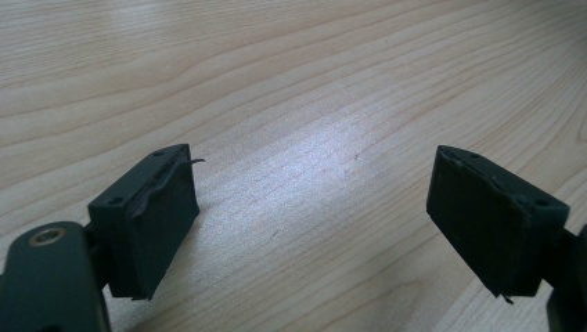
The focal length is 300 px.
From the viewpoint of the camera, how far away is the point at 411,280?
114mm

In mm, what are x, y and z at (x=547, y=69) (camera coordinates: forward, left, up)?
(198, -168, 64)

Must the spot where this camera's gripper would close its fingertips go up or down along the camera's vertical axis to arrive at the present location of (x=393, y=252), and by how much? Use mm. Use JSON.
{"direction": "down", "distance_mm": 32}

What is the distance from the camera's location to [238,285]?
10.1cm

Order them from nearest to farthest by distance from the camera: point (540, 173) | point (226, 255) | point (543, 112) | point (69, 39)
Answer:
point (226, 255) → point (69, 39) → point (540, 173) → point (543, 112)

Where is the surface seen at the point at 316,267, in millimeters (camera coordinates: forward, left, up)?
(109, -8, -37)

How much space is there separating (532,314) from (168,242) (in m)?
0.138

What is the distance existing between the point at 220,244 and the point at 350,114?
3.32 inches

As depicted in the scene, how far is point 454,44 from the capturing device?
189 mm

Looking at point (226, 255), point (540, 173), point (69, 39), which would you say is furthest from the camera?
point (540, 173)

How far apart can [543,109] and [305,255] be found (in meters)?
0.172

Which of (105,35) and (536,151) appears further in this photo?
(536,151)

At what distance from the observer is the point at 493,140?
15.7cm

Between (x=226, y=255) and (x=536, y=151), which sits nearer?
(x=226, y=255)

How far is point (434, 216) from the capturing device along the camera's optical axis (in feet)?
0.322

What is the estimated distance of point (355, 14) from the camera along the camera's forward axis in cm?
18.0

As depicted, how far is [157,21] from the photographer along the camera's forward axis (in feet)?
0.477

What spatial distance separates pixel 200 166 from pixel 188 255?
1.33 inches

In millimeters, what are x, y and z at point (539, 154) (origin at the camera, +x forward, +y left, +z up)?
(160, -132, 6)

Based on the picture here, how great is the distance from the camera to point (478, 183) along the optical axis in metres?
0.078

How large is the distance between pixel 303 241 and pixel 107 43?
0.401 feet

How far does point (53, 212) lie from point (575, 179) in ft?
0.770

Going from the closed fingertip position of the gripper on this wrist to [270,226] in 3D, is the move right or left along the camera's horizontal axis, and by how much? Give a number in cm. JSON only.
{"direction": "left", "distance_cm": 1.8}

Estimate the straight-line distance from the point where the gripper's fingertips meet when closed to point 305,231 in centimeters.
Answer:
2.4

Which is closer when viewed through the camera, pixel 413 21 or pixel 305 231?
pixel 305 231

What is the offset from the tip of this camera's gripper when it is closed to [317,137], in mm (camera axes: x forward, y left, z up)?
(23, -1, 15)

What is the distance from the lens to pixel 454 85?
17.1cm
